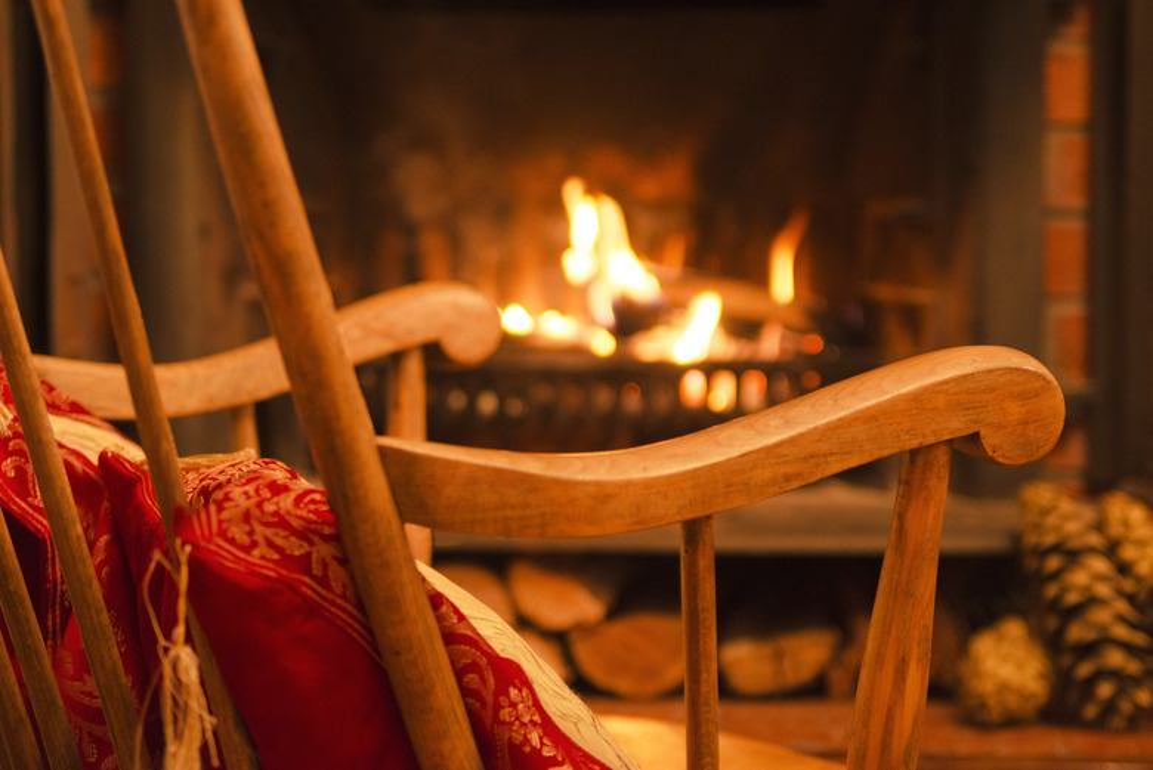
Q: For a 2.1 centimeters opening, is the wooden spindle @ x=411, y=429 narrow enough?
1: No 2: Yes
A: 1
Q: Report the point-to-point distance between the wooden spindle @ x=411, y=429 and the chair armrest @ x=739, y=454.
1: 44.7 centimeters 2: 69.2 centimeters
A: 1
